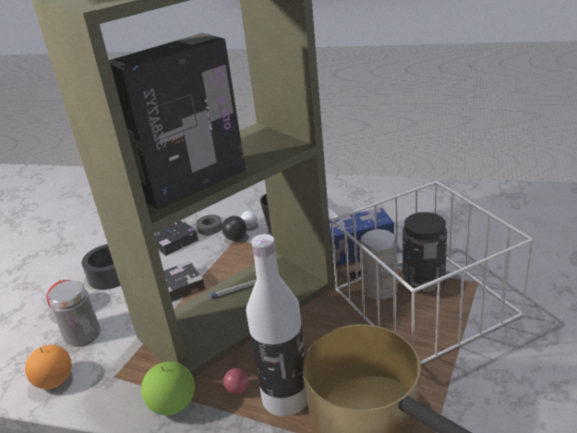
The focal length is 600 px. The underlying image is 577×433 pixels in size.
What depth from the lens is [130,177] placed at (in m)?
0.80

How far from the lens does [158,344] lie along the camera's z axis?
1.02 m

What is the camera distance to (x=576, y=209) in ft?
4.36

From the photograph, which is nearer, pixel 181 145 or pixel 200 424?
pixel 181 145

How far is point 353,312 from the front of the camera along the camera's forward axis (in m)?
1.11

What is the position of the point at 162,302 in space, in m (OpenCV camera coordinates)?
(-0.191, 0.130, 0.911)

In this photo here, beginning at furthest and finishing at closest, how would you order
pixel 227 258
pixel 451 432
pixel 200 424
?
pixel 227 258 > pixel 200 424 > pixel 451 432

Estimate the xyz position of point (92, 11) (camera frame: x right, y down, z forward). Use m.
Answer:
(-0.226, -0.236, 0.694)

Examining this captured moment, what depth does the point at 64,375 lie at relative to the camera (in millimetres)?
1007

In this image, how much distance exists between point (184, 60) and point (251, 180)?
0.709 ft

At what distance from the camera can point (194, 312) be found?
3.718 feet

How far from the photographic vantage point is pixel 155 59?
0.80m

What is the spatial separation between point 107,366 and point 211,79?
0.54 meters

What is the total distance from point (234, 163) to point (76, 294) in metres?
0.39

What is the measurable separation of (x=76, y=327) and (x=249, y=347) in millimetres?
316

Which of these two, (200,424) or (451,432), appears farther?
(200,424)

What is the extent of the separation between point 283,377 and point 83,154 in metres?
0.45

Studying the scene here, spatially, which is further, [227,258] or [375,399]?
[227,258]

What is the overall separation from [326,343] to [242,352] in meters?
0.18

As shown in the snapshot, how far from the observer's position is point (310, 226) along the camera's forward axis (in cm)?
113.0

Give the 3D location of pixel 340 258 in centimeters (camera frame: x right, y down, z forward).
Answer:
(10.6, 8.5, 122.9)

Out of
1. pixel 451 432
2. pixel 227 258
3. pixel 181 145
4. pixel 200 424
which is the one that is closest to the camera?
pixel 451 432

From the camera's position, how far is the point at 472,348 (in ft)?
3.30
